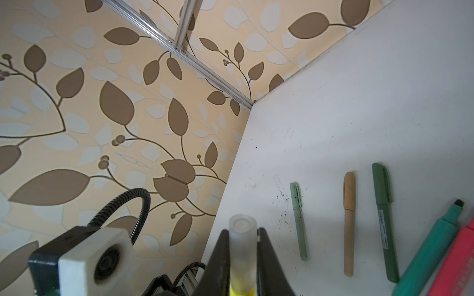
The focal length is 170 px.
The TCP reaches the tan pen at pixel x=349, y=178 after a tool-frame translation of 7.0 in to the right, 3.1 in down and 6.3 in forward.
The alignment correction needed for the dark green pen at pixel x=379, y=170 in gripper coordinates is 8.0 in to the right and 2.1 in down.
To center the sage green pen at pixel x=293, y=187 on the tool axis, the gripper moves 4.4 in to the right and 5.8 in down.
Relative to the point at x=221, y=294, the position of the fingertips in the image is higher.
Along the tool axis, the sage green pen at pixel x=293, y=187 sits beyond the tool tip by 8.7 in.
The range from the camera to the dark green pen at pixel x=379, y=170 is 9.6 in.
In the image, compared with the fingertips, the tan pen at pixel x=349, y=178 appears higher.
